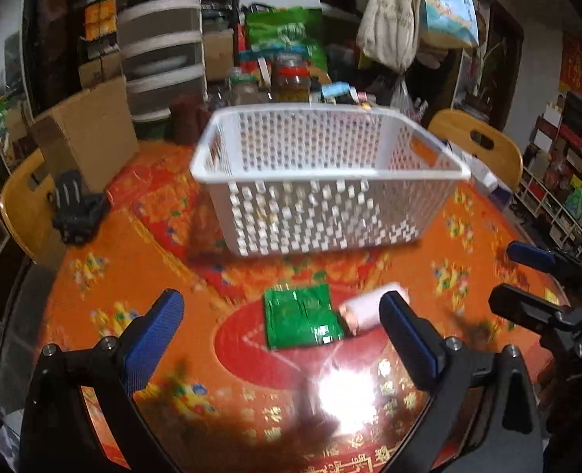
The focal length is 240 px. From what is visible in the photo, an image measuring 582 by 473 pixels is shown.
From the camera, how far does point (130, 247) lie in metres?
0.29

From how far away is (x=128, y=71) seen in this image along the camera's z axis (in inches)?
16.22

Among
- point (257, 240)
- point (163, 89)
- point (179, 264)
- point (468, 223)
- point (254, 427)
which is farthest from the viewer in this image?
point (163, 89)

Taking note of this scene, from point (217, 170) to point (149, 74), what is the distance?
45.4cm

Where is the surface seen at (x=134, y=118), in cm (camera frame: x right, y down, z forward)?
(-42.4, -31.5, 49.6)

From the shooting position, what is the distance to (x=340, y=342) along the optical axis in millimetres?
223

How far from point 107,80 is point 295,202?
1092 millimetres

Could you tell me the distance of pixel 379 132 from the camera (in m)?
0.38

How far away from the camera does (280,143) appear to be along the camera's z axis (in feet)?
1.24

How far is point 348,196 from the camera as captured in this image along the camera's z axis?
216mm

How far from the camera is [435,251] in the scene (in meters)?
0.31

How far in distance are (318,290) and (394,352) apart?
0.352 ft

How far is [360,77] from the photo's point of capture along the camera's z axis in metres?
1.02

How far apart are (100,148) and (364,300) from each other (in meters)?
0.51

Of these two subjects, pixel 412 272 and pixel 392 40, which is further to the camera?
pixel 392 40

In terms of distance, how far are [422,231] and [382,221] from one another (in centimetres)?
8.4

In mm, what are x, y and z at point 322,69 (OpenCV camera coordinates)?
(164, -810, 976)

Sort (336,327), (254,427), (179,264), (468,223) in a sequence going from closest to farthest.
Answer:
(254,427) < (336,327) < (179,264) < (468,223)

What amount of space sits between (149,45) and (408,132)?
1.929ft

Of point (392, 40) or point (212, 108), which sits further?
point (392, 40)

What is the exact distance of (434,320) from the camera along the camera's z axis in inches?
9.21

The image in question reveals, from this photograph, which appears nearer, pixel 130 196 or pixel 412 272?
pixel 412 272

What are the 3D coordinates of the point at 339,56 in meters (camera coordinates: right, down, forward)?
(0.259, -0.914, 0.972)
